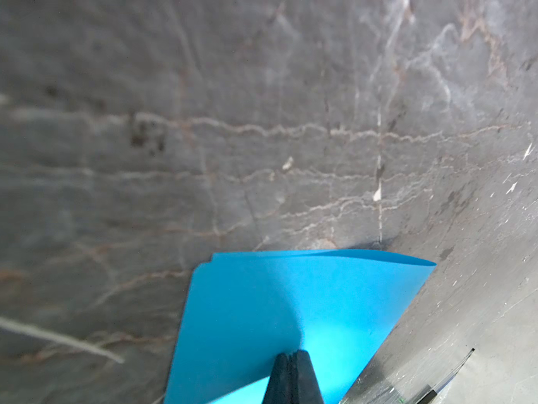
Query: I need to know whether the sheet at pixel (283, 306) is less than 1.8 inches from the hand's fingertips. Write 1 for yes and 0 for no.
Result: 1
